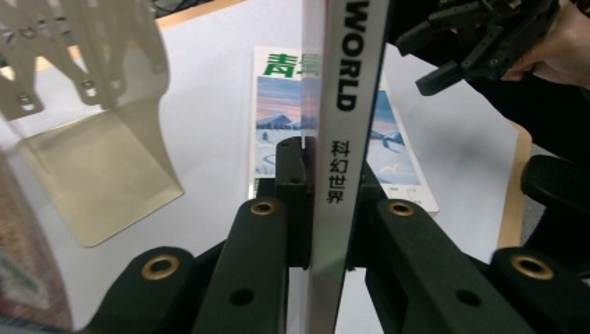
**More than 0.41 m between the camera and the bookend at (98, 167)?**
no

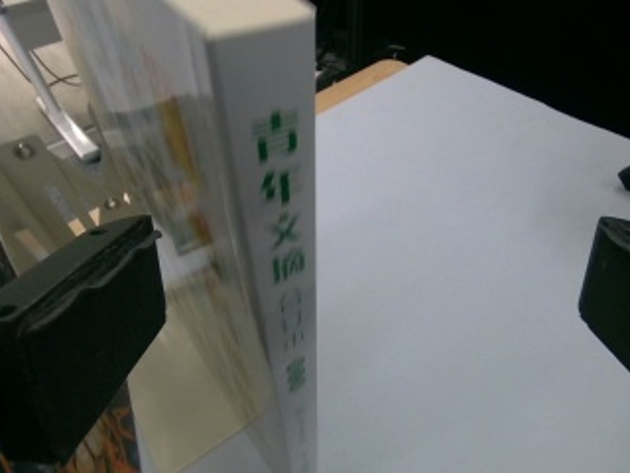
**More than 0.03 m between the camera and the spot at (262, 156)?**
yes

